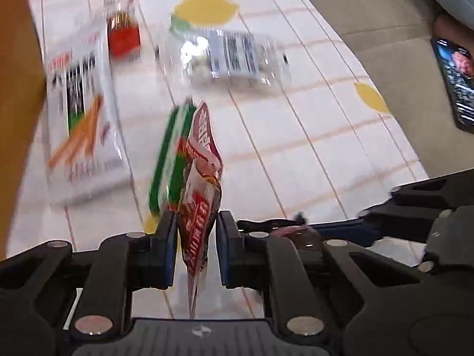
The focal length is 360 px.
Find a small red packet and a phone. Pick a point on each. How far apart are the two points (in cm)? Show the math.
Small red packet: at (123, 34), depth ≈ 27.4 cm
Phone: at (464, 87), depth ≈ 35.6 cm
Offset in the image plane ≈ 38.5 cm
Depth offset = 35.6 - 27.4 = 8.2 cm
Total distance = √(offset in the image plane² + depth offset²) = √(38.5² + 8.2²) = 39.4 cm
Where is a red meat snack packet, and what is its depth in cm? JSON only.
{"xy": [199, 199], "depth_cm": 14.5}
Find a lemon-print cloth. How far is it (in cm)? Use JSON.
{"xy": [296, 121], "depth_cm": 28.9}
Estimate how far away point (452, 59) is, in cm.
38.2
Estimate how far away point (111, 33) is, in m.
0.268
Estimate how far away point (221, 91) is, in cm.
29.3
